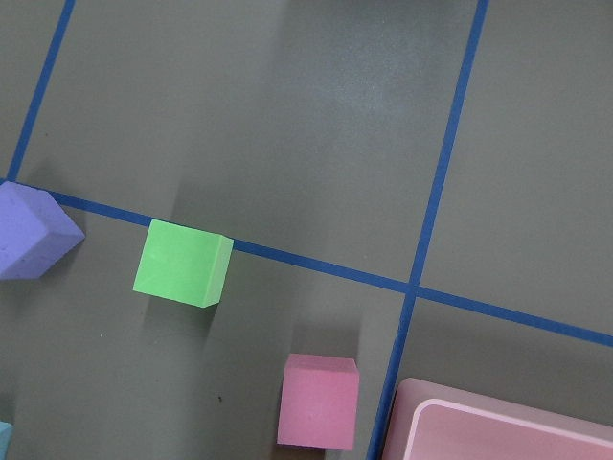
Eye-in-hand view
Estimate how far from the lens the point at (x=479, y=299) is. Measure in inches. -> I'd estimate 16.1 inches.
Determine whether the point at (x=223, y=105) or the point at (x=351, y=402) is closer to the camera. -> The nearer one is the point at (x=351, y=402).
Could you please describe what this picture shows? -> Several coloured blocks and part of a pink container sit on a dark grey surface marked with crossing lines.
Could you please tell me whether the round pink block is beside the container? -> The pink block is rectangular, not round.
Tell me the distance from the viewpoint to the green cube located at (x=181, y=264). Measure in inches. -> Around 14.2 inches.
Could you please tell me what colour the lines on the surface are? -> The lines are blue.
